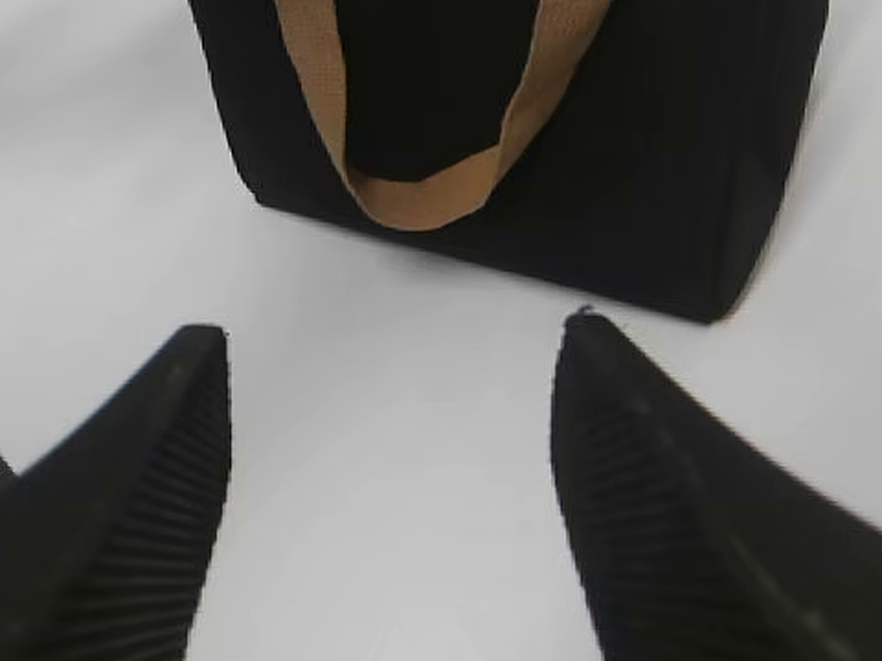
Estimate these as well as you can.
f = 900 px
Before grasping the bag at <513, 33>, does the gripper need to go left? No
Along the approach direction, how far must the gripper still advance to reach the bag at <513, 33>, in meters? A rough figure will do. 0.22 meters
